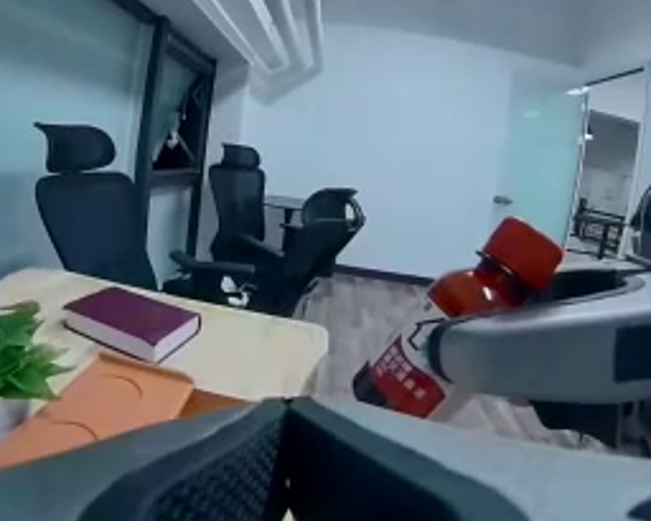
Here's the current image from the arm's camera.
> Depth to pixel (479, 331), please. Use metres.
roughly 0.130 m
> What's the distance to pixel (286, 374) from the camera position in metres?
roughly 0.689 m
> Give the depth of pixel (380, 184) relative to the camera. Use metres.
roughly 3.775 m
> Looking at this photo, what's the depth of pixel (530, 303) in metres?
roughly 0.150 m
> Pixel (380, 184) from pixel (286, 374), distance in metres?
roughly 3.292 m
> Relative to the camera, is pixel (1, 214) farther off than pixel (509, 278)?
yep
